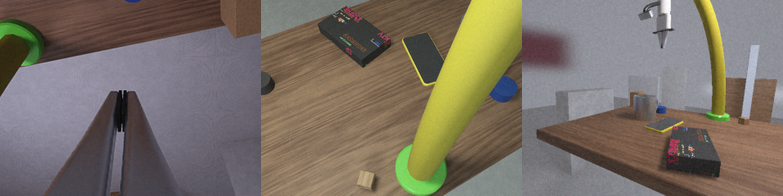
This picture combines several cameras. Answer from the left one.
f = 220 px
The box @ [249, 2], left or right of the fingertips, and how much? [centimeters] right: 16.1
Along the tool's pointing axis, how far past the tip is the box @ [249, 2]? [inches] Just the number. 8.3
